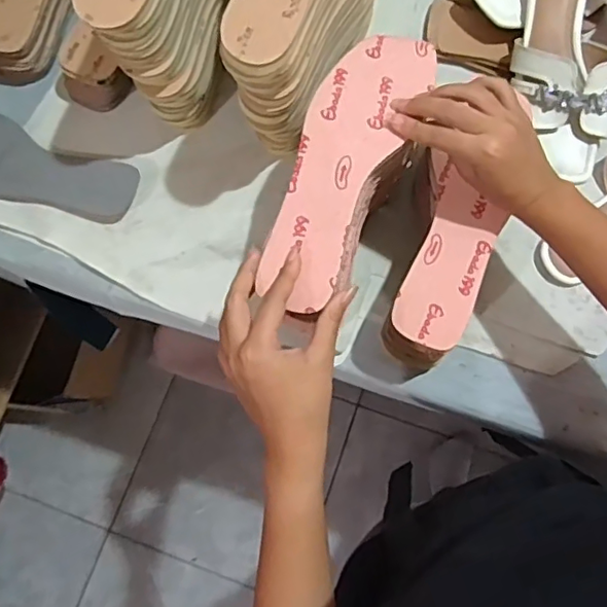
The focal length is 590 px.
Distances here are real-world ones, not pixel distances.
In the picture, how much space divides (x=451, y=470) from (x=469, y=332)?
2.449 ft

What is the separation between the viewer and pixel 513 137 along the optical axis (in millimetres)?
399

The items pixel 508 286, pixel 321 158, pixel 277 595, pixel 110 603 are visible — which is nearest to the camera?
pixel 277 595

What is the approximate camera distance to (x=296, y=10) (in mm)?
393

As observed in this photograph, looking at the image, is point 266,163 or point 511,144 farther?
point 266,163

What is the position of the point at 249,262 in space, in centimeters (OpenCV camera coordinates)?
(-3.6, -3.1, 42.4)

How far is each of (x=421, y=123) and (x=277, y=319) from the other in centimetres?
17.8

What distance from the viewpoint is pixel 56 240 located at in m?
0.603

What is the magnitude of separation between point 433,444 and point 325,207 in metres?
0.896

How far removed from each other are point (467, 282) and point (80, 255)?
1.219 feet

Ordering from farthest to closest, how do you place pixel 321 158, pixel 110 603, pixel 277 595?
pixel 110 603 > pixel 321 158 > pixel 277 595

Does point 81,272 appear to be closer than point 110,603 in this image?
Yes

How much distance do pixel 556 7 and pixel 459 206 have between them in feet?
0.857

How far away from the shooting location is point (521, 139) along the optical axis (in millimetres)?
404

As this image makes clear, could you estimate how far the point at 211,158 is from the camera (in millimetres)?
600

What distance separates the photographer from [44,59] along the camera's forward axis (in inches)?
24.54

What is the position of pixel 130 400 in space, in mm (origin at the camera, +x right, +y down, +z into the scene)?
(-358, 196, 1328)

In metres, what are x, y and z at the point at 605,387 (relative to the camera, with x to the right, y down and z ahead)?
(0.274, 0.074, 0.513)

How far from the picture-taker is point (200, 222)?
591mm

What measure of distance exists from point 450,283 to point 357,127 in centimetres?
14.4

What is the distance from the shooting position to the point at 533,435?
51.8 cm

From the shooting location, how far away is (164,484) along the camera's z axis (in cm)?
133.6

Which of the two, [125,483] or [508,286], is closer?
[508,286]
